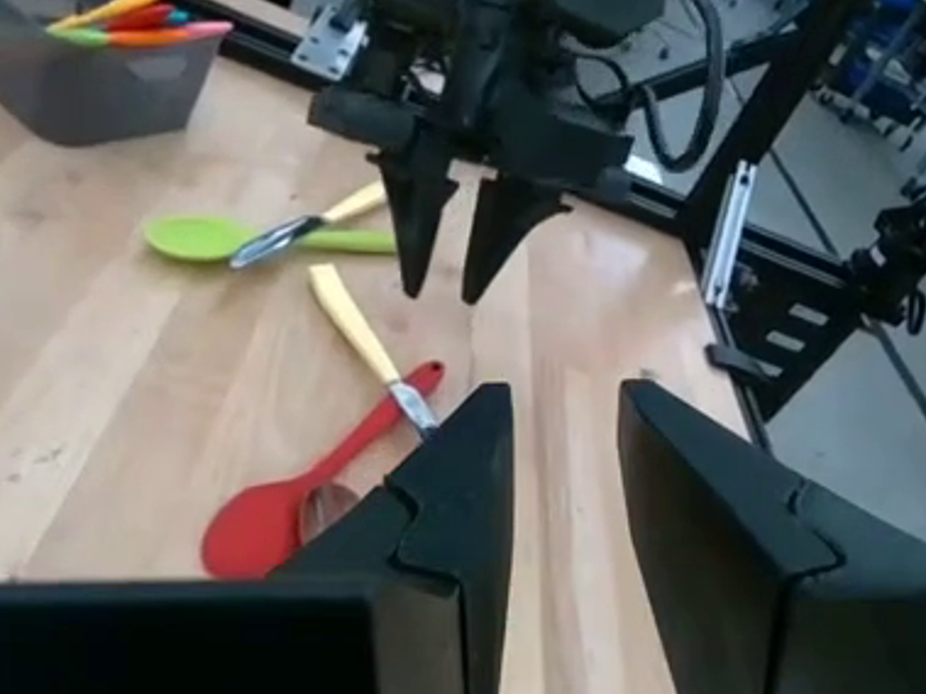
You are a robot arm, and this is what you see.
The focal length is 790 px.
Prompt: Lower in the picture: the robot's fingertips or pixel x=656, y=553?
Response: In the picture, pixel x=656, y=553 appears lower than the robot's fingertips.

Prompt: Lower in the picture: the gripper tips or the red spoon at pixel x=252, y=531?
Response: The red spoon at pixel x=252, y=531 is lower in the picture.

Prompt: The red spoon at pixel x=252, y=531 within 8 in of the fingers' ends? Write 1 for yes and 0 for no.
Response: 0

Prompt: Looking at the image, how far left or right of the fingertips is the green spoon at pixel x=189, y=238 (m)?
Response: That's 0.201 m left.

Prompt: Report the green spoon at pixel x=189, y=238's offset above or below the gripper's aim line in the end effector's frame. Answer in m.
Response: It's 0.098 m down.

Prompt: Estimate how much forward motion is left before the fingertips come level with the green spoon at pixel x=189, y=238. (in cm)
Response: Still 38.5 cm.

